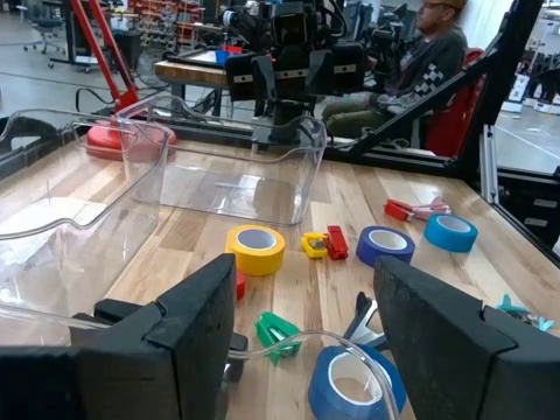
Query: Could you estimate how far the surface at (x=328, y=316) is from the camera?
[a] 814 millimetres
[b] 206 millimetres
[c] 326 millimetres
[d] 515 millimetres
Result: [c]
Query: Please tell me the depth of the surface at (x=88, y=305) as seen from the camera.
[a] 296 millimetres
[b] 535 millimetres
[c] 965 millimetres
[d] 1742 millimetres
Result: [a]
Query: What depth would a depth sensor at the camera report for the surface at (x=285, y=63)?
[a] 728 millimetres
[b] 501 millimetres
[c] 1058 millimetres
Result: [b]
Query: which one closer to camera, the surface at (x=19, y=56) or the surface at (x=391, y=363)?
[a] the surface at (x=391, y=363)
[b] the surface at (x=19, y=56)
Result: [a]
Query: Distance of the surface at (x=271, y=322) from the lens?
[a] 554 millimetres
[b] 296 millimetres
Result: [b]
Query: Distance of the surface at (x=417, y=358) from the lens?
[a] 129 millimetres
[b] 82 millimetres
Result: [b]
